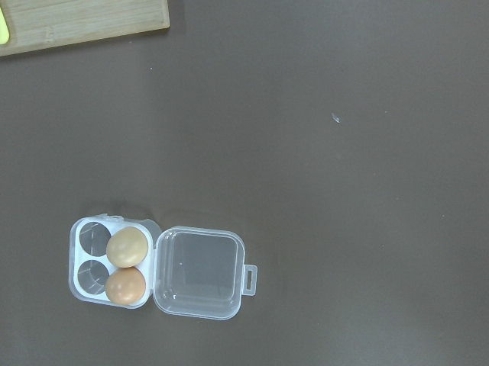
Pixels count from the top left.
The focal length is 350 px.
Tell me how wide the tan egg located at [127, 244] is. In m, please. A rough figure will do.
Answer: 0.04 m.
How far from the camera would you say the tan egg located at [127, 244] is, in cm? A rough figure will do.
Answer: 39 cm.
